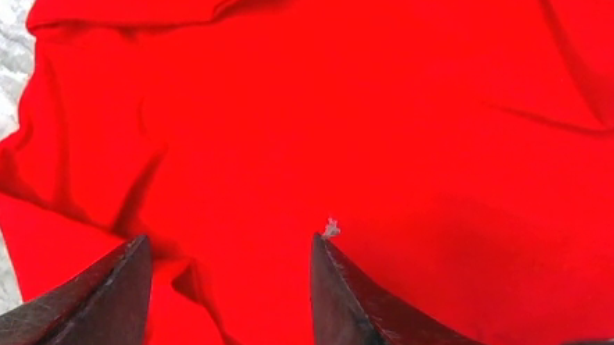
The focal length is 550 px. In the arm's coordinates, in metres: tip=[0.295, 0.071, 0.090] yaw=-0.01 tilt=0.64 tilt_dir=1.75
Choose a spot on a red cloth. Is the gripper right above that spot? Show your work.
Red cloth: at (413, 46)
Going straight down, the gripper lands at: (262, 180)
Error right in the picture ≈ 0.055 m
Error up in the picture ≈ 0.053 m
Picture right, in the arm's axes = (cos(yaw), sin(yaw)) = (cos(-0.01), sin(-0.01)) = (1.000, -0.010)
Picture up, in the arm's axes = (-sin(yaw), cos(yaw)) = (0.010, 1.000)
Move = error right × picture right + error up × picture up = 0.055 × (1.000, -0.010) + 0.053 × (0.010, 1.000) = (0.056, 0.052) m
New position = tip + move = (0.295, 0.071) + (0.056, 0.052) = (0.351, 0.123) m
Length of the move = √(0.056² + 0.052²) = 0.076 m
Lined up (within 0.02 m)? 0.076 ≥ 0.02, so no
